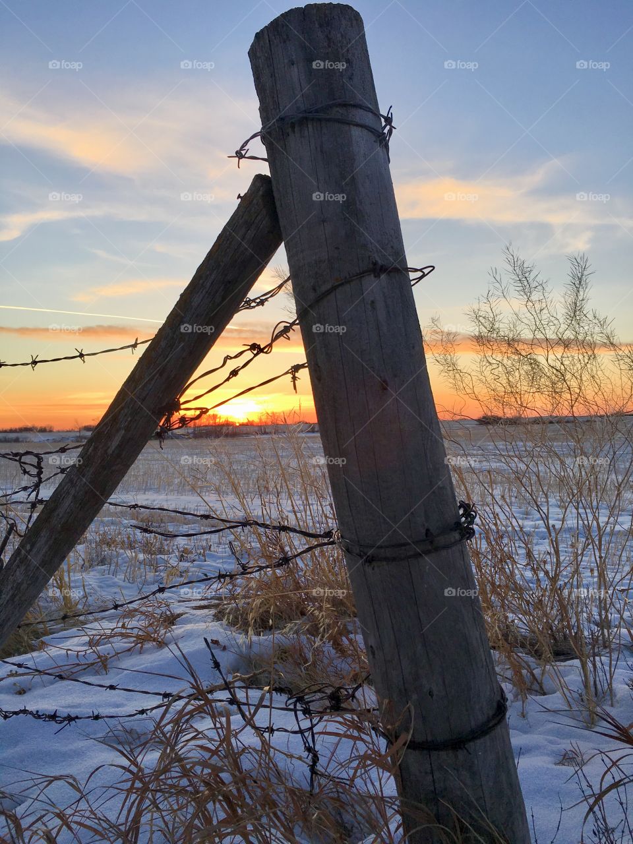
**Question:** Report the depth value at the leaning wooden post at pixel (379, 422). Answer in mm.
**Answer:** 994 millimeters or so.

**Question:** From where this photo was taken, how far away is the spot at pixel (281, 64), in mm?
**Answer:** Depth: 1036 millimeters.

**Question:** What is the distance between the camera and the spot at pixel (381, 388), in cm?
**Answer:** Around 99.6 centimeters.

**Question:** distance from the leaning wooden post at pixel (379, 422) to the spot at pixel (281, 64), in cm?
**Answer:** My estimate is 54.2 centimeters.

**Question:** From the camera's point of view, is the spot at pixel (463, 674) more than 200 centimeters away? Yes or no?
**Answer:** No

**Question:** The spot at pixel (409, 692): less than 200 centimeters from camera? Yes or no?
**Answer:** Yes

